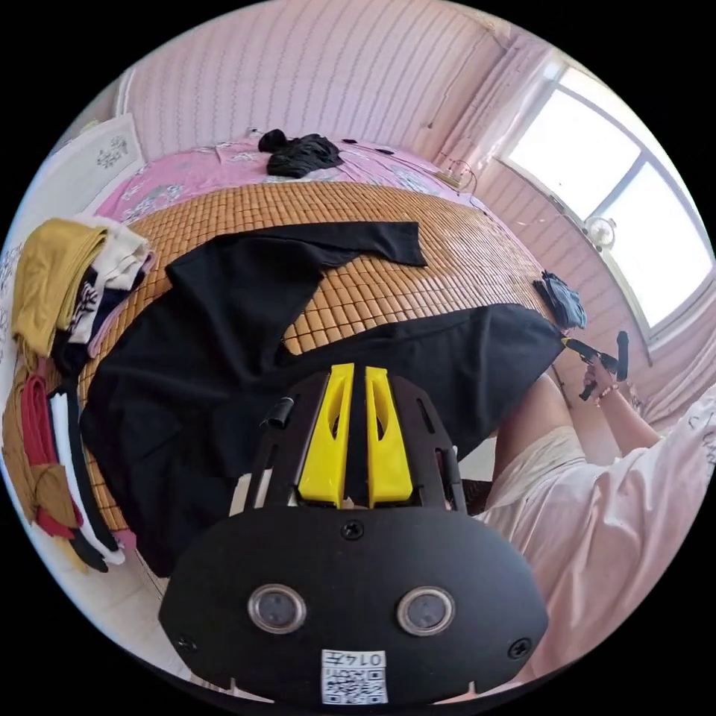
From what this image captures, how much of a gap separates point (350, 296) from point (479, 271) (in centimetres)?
52.9

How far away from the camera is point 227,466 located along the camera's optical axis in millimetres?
234

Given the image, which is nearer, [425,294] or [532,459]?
[532,459]

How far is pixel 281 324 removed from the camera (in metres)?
0.347

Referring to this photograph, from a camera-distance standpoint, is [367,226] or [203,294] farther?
[367,226]

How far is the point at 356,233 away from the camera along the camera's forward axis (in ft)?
1.688

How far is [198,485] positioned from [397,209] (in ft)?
3.164

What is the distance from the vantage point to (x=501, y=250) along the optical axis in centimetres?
81.9

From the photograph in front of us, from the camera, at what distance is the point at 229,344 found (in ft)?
1.016

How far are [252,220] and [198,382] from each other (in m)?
0.468

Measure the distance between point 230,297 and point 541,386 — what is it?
2.560 ft

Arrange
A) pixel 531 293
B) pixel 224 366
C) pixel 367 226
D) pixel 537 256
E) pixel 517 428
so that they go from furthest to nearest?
pixel 537 256, pixel 531 293, pixel 367 226, pixel 517 428, pixel 224 366

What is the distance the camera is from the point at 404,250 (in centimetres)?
54.6

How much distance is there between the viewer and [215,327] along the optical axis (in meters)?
0.312

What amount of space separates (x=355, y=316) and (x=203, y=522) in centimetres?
44.1

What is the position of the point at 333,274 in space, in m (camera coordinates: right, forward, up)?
(-0.061, 0.436, 0.200)

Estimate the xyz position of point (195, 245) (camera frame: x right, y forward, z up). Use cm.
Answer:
(-41.6, 37.9, 30.3)

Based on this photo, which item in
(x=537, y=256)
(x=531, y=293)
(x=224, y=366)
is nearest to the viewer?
(x=224, y=366)

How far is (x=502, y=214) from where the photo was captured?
1.388 meters

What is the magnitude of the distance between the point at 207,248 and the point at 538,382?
3.050ft

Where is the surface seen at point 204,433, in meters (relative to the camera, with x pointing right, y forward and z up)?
(-0.229, 0.249, -0.100)

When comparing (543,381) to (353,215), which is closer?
(543,381)

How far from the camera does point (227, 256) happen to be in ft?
1.234
